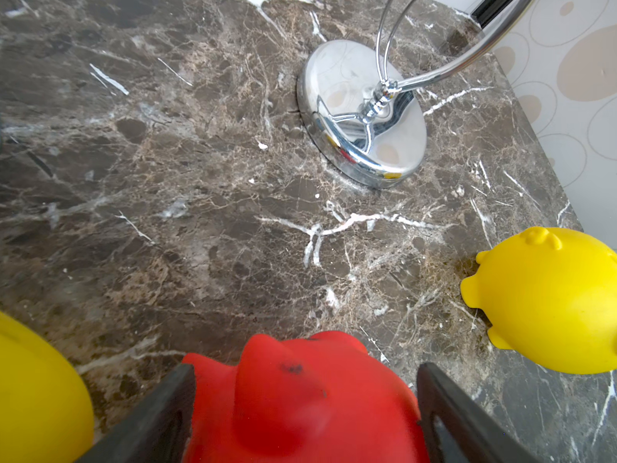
Operator: Point (47,141) further away than point (560,334)? (Y/N)
Robot: N
Operator: Work out how far point (543,13) is from the camera's viewpoint. Roughly is fine.
Robot: 20 inches
Operator: nearer the camera? point (576,141) or point (164,337)
Robot: point (164,337)
Operator: How far apart are point (134,32) and point (576,141) in real space, point to point? Roughly is fine.
Robot: 28 inches
Operator: depth of point (134,32)
Roughly is fine.
Robot: 7 inches
Operator: What's the depth to point (91,52)? Roughly is fine.
Robot: 6 inches
Operator: Let me check the distance from point (47,141) to point (164,337). Roughly is fine.
Robot: 5 inches
